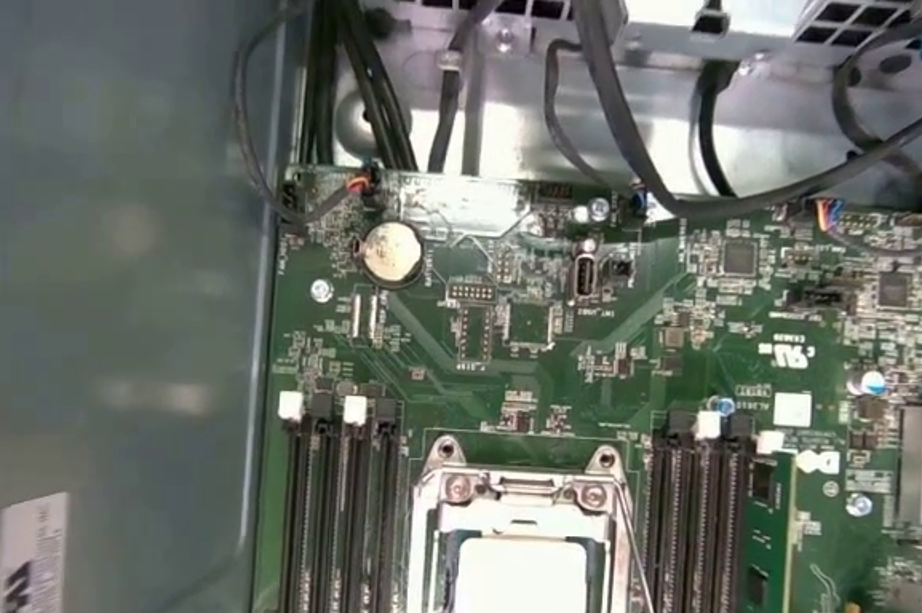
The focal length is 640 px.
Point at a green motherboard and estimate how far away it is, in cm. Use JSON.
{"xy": [563, 331], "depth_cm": 22.2}
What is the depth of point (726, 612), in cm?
21.9
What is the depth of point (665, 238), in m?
0.23
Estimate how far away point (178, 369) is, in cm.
15.6
